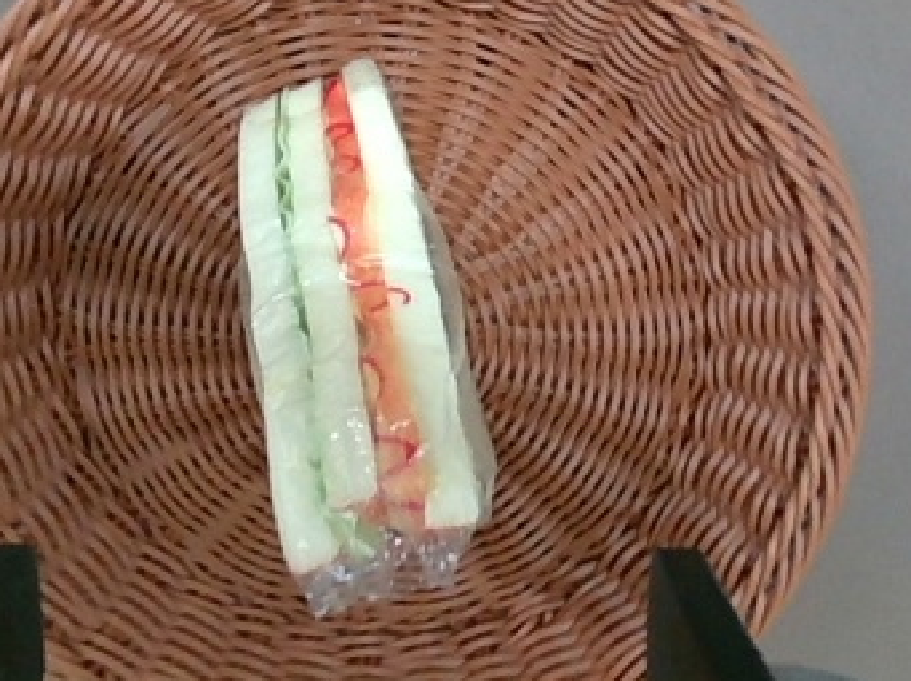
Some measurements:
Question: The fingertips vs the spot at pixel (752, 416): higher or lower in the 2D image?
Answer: In the 2D image, the fingertips appear lower than the spot at pixel (752, 416).

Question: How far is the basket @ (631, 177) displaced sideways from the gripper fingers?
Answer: Something like 80 mm right.

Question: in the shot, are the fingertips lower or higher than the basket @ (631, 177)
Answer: In the shot, the fingertips appear lower than the basket @ (631, 177).

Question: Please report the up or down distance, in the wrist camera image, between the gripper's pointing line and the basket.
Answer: Estimate: 40 mm up.

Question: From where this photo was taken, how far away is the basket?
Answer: The depth is 341 mm.

